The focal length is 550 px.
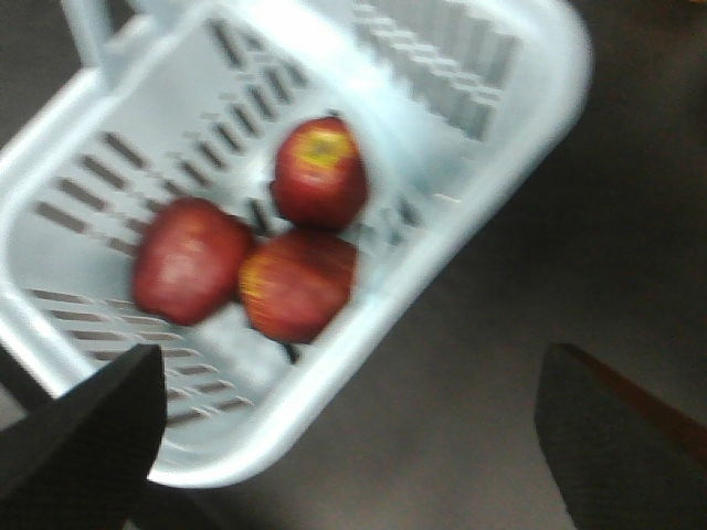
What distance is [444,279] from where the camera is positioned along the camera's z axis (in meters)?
0.39

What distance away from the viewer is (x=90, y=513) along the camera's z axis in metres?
0.07

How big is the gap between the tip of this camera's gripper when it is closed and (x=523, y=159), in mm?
161

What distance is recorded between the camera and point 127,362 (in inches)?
4.01

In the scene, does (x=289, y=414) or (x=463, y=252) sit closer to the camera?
(x=289, y=414)

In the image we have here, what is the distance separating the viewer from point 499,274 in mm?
385

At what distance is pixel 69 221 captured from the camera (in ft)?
0.97

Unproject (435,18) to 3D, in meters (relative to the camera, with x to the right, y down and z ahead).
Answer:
(0.043, -0.126, 0.302)

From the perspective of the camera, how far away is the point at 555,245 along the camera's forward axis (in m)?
0.39

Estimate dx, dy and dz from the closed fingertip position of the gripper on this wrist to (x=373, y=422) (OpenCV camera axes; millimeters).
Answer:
(11, 87, 247)

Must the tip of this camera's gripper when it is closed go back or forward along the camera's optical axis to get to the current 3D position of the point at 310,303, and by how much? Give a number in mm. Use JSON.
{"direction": "forward", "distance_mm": 199}

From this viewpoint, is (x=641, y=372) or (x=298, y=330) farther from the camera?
(x=641, y=372)

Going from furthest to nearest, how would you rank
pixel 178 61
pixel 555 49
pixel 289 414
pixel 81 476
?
1. pixel 178 61
2. pixel 555 49
3. pixel 289 414
4. pixel 81 476

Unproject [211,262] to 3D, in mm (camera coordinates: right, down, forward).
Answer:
(-87, 8, 327)

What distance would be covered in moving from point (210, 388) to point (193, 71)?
7.44 inches

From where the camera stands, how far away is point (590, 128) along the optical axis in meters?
0.41

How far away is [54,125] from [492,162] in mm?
208

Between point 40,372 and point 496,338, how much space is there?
0.882 feet

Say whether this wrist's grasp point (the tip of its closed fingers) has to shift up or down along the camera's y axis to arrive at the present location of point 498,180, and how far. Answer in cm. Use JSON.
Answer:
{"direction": "up", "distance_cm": 6.0}

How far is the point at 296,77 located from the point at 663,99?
269 mm

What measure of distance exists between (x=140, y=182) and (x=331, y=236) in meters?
0.12

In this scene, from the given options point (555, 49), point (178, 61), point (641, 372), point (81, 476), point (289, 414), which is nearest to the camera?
point (81, 476)

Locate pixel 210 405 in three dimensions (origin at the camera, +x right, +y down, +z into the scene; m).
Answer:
(-0.083, 0.089, 0.309)

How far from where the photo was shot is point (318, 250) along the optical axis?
0.34 metres

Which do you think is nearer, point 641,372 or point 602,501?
point 602,501

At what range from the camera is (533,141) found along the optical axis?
25.1 centimetres

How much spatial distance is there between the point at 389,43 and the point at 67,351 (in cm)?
25.8
